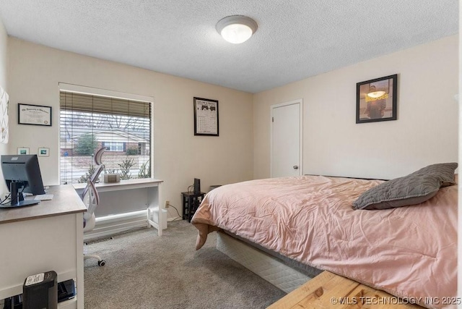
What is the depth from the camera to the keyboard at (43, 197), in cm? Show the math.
Edges: (34, 198), (53, 196)
Real size across the view ≈ 15.5 cm
Apparent size = √((53 − 34)² + (198 − 196)²) = 19 px
Focal length ≈ 220 px
Distance from the camera = focal length × real size / apparent size = 220 × 15.5 / 19 = 179.5 cm
